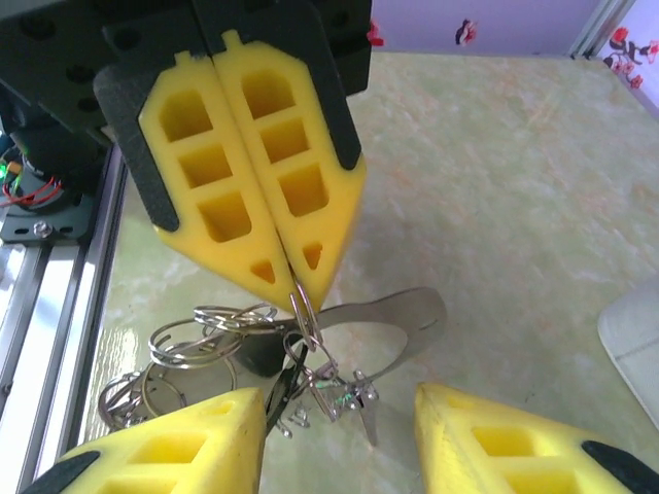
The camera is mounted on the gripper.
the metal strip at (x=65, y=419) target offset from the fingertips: 18.8 cm left / 15.2 cm down / 13.1 cm forward
